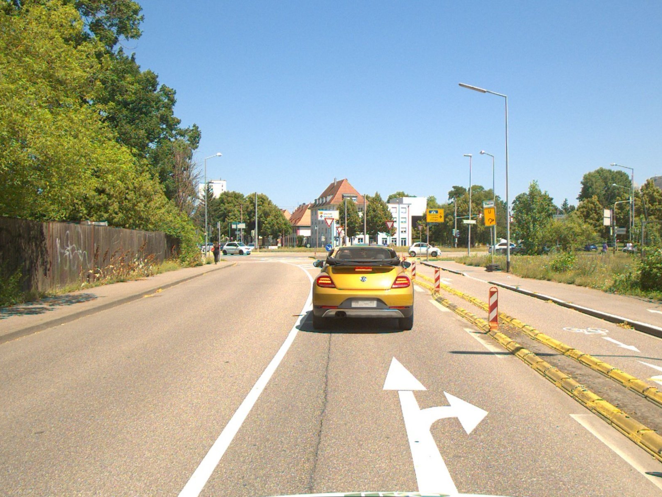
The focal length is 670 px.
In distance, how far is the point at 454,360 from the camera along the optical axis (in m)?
8.80

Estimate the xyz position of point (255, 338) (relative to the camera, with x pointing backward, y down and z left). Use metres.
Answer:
(-10.90, 1.40, 1.21)

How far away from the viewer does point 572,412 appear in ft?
20.0

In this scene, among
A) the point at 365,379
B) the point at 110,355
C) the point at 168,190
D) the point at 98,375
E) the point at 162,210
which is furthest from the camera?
the point at 168,190

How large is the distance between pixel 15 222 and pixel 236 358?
1126 centimetres

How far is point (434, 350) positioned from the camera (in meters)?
9.61

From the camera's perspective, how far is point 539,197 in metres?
55.5

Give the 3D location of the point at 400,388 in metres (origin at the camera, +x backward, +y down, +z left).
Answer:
(-7.06, 1.41, -0.74)

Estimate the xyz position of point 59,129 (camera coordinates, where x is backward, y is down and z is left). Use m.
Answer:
(-12.99, -2.16, 5.17)

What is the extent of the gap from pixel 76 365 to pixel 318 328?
399 centimetres

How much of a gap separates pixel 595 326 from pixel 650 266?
7.21 m

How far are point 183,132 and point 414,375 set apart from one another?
5098cm

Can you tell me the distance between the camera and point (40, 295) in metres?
18.2

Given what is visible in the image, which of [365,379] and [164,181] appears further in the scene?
[164,181]

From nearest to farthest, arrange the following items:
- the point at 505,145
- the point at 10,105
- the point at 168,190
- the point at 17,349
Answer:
the point at 17,349
the point at 10,105
the point at 505,145
the point at 168,190

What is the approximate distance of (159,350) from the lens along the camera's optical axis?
391 inches

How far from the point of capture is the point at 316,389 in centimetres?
703

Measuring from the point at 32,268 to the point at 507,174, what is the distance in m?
22.2

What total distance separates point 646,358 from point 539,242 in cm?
4905

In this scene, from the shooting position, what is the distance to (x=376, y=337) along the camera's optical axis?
10.7 m

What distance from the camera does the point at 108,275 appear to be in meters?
25.9

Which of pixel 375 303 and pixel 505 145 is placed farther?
pixel 505 145
